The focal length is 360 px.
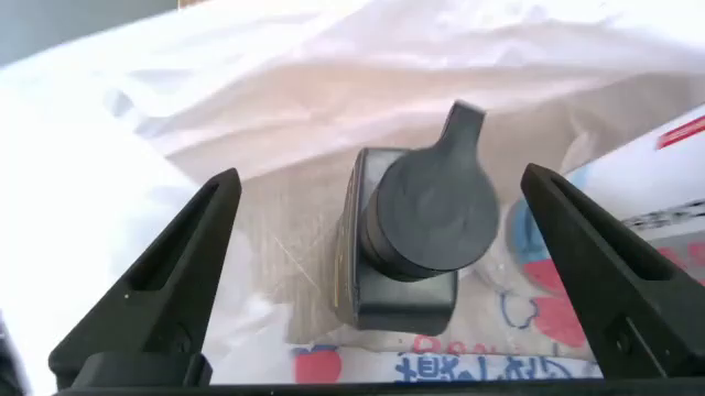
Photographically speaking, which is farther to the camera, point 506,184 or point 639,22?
point 506,184

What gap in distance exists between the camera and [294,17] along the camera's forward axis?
5.46 inches

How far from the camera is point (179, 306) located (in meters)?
0.08

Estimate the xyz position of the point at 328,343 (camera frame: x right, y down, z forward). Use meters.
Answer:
(-0.013, 0.083, 0.202)

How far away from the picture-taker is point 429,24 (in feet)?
0.48

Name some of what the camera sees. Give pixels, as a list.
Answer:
- round lid (424, 230)

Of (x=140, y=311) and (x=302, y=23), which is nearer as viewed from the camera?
(x=140, y=311)

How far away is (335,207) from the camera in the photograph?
227 mm

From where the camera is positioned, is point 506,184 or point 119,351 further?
point 506,184

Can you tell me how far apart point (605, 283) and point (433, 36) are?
112mm

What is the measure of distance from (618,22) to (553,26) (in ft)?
0.07

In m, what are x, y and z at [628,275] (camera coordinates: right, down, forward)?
(0.058, 0.017, 0.075)

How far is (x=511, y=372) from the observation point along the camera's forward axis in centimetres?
19.6

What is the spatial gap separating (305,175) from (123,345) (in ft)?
0.55

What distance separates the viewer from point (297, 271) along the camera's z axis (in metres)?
0.21

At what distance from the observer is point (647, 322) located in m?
0.07

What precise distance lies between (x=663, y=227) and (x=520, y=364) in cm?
12.1

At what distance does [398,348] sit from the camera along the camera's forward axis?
0.20m
